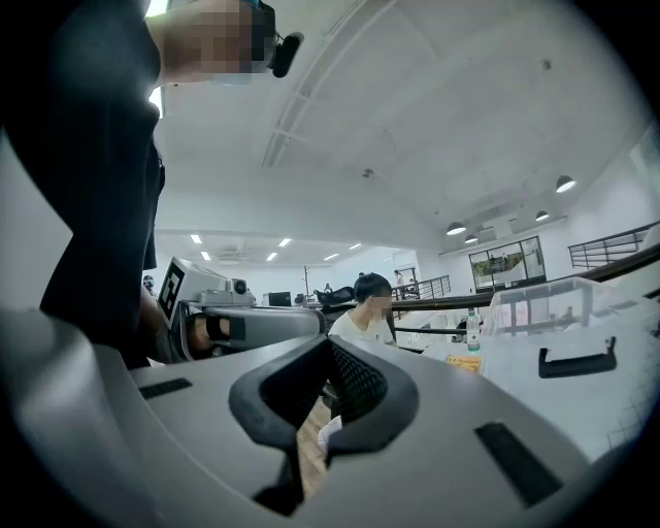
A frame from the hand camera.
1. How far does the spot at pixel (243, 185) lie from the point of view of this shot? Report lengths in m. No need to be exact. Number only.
2.34
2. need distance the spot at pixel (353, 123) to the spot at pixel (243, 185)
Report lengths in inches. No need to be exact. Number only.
81
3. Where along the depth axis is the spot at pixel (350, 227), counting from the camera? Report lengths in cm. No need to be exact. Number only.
342
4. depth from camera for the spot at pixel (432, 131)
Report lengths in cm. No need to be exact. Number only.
198
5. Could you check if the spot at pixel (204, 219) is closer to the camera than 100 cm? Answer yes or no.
no
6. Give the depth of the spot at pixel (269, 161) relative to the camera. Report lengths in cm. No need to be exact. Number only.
229
